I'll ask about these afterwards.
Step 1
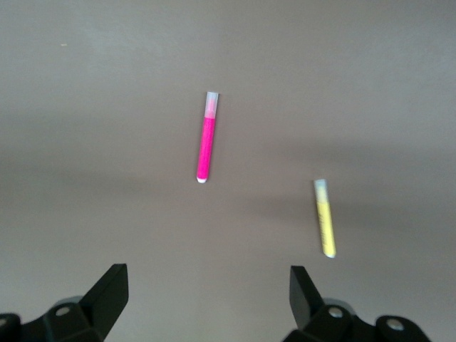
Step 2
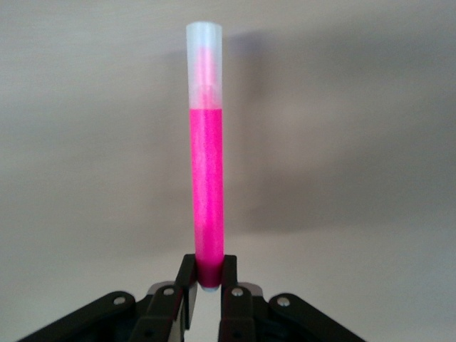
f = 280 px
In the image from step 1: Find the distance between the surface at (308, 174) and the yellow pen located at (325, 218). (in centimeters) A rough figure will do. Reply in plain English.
Straight line: 8 cm.

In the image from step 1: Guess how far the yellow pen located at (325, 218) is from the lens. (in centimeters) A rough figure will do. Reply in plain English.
The camera is 43 cm from the yellow pen located at (325, 218).

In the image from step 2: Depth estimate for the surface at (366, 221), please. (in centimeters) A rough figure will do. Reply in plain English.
Around 20 cm.

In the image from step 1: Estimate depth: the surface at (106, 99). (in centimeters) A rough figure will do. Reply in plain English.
Its depth is about 40 cm.

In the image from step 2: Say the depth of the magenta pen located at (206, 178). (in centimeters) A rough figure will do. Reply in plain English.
I'd estimate 13 cm.

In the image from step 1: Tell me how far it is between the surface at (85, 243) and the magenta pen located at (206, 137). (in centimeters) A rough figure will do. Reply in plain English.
Close to 28 cm.

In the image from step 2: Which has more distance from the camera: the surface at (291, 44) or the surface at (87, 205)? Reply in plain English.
The surface at (87, 205).

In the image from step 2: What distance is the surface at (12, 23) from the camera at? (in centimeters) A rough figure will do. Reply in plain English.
I'd estimate 16 cm.

